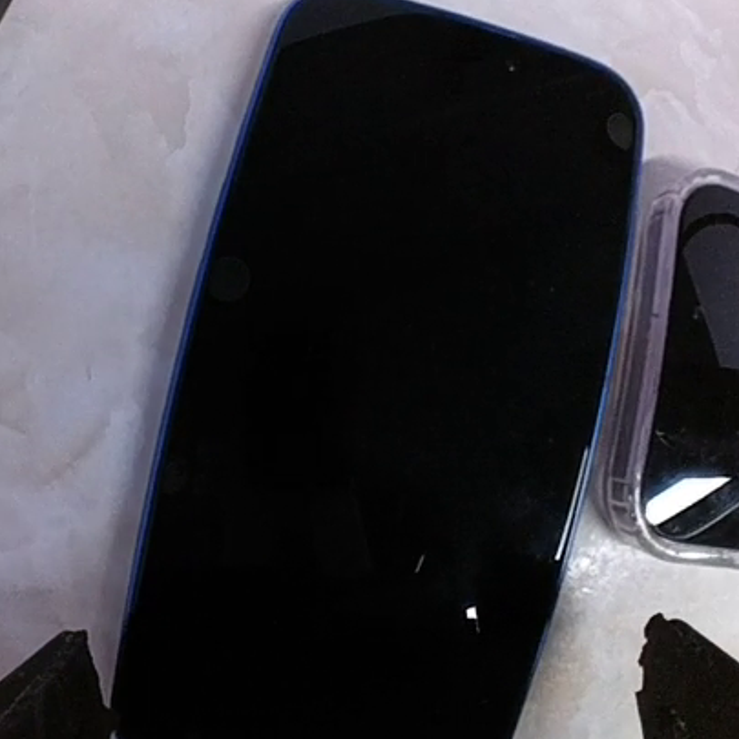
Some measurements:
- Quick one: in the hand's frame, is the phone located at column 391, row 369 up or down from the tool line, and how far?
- 3.8 cm up
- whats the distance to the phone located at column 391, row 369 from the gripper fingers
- 4.9 cm
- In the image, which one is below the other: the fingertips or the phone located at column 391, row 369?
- the fingertips
